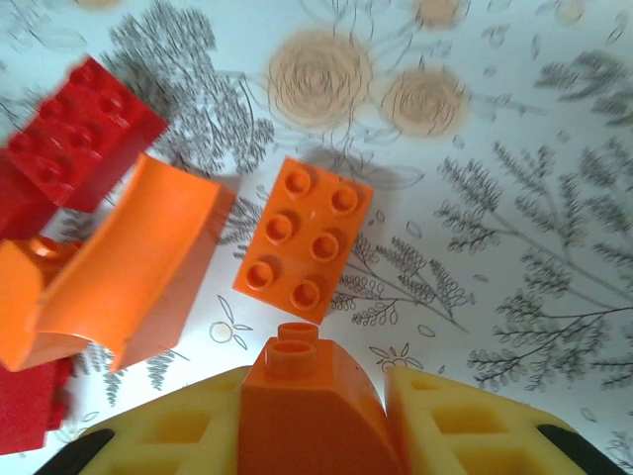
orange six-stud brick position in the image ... 304,237
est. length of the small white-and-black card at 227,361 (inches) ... not visible
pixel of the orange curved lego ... 311,411
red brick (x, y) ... 78,135
